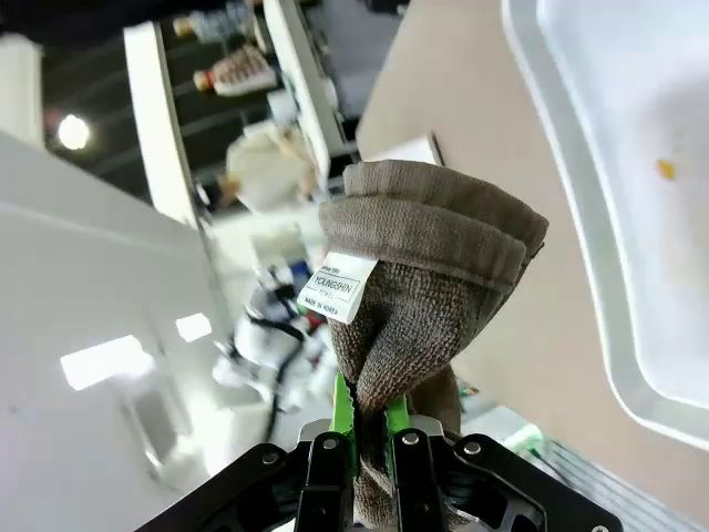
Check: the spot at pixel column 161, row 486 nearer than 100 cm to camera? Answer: No
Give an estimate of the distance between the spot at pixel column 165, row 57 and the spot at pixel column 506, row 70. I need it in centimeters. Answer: 660.9 cm
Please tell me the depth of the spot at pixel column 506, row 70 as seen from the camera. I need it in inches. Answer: 12.7 in
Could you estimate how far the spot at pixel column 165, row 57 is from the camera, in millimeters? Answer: 5202 mm
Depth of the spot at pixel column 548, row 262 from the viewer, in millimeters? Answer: 373 mm
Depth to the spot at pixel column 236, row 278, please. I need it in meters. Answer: 5.730 m
